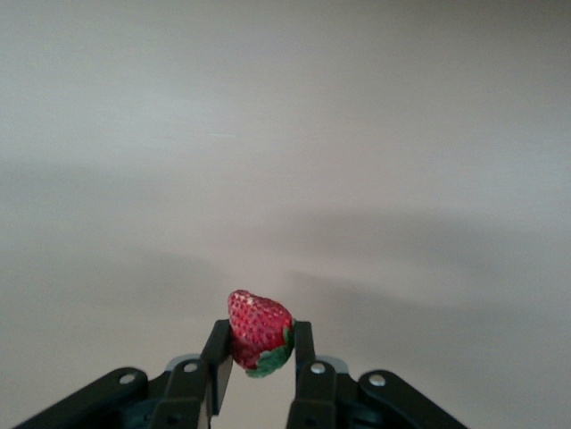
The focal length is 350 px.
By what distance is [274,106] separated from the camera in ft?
0.779

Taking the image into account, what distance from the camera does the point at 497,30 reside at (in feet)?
0.737

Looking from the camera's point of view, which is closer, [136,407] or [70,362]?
[136,407]

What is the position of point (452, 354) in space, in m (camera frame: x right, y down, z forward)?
(0.123, 0.103, 0.256)

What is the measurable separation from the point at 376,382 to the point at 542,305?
0.692ft

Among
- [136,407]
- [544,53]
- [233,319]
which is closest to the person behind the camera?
[136,407]

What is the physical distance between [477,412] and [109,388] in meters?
0.271

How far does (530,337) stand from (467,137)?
0.506 ft

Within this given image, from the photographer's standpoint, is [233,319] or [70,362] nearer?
[233,319]

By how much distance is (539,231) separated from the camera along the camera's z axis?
24.1 centimetres

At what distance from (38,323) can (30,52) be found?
201 mm

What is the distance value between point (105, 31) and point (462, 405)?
376mm

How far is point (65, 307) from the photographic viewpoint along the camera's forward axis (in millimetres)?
264

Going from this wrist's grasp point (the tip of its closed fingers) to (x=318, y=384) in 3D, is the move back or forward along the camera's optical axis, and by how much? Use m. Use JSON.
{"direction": "back", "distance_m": 0.055}

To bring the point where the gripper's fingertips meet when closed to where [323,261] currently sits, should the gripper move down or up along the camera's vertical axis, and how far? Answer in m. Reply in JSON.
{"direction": "up", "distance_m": 0.027}

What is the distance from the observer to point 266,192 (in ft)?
0.806

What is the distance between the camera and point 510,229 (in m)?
0.241

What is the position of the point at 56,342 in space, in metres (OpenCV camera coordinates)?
(-0.181, 0.099, 0.268)

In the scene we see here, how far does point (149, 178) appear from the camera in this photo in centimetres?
24.8

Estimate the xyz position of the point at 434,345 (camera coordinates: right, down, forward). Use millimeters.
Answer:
(110, 96, 255)

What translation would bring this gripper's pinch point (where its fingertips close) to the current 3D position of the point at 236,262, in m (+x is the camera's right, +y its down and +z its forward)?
(-0.026, -0.026, 0.089)

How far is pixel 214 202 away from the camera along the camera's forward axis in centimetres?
24.8

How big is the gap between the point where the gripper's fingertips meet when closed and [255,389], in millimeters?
127

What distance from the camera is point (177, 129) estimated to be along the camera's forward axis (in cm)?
24.3

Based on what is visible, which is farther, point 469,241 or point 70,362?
point 70,362

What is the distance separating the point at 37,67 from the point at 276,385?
0.290 meters

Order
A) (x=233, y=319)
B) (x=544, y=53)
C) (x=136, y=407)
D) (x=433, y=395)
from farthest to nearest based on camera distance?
1. (x=433, y=395)
2. (x=544, y=53)
3. (x=233, y=319)
4. (x=136, y=407)
